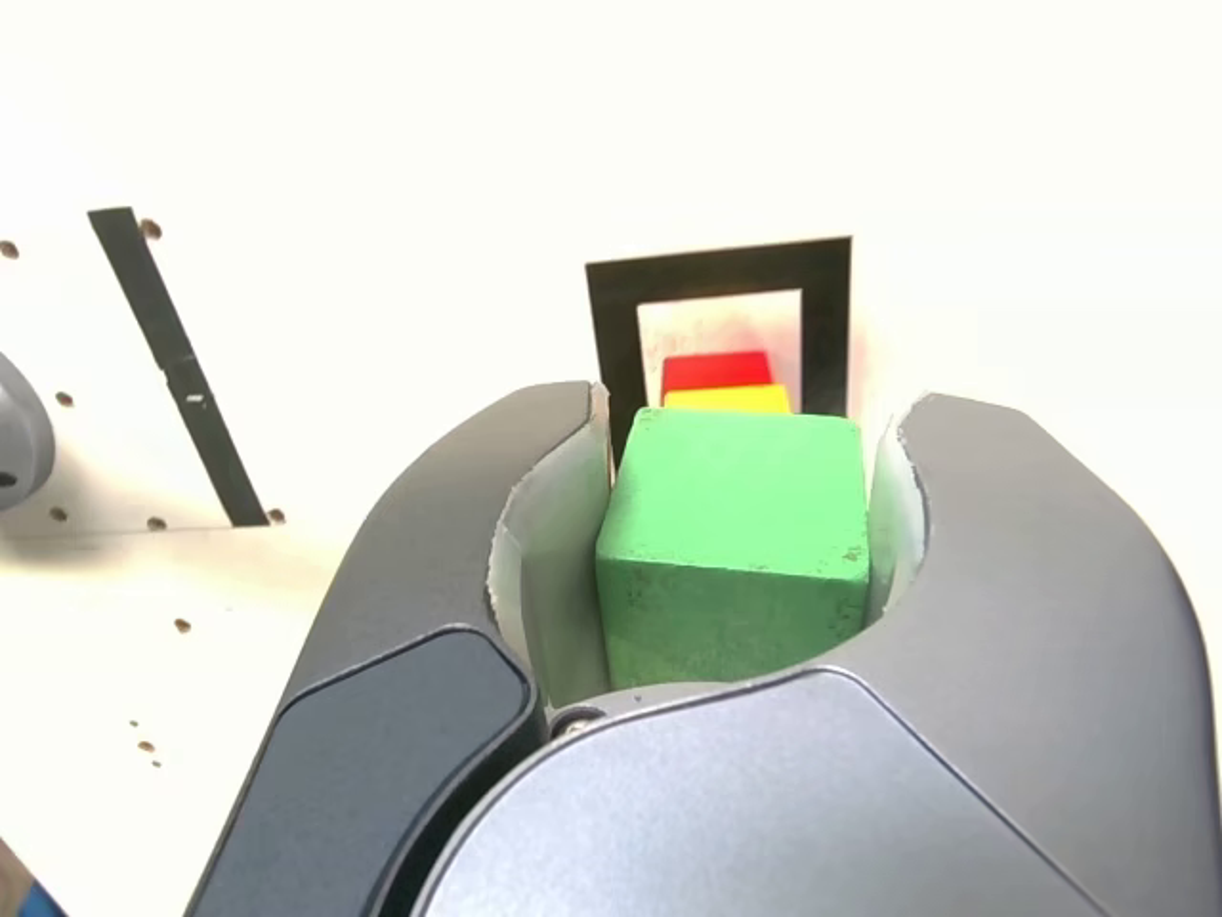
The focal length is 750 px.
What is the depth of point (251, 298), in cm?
30.0
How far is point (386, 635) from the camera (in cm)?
7.6
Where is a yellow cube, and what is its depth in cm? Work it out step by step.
Location: (757, 396)
Edges: (665, 398), (787, 398)
Apparent span = 787 - 665 = 122 px
Actual span ≈ 4.2 cm
Distance = focal length * actual span / apparent span = 750 * 4.2 / 122 = 25.8 cm
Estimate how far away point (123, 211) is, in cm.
28.7
